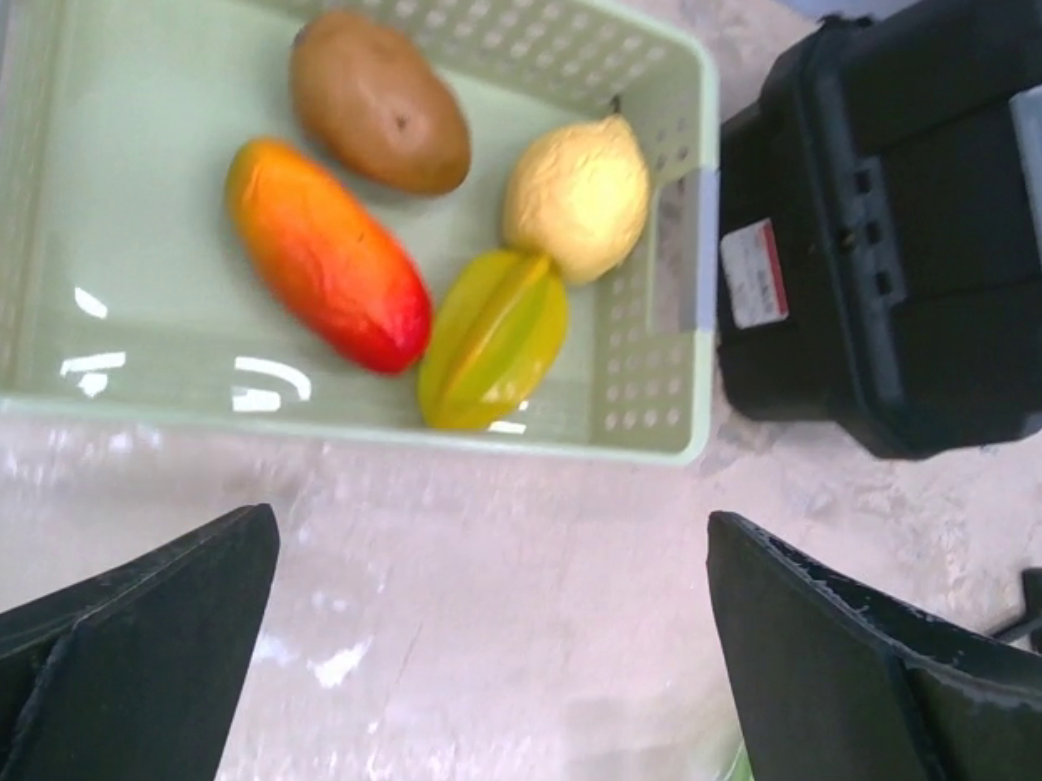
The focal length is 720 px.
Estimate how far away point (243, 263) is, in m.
0.32
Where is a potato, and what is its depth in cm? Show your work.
Location: (375, 104)
Opposite edges: (297, 38), (465, 173)
Span in the image = √((465 − 297)² + (173 − 38)²) = 216 px
True span ≈ 8.9 cm
Distance = focal length × true span ÷ span in the image = 720 × 8.9 ÷ 216 = 29.7 cm
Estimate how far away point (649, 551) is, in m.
0.42
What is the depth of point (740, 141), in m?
0.40
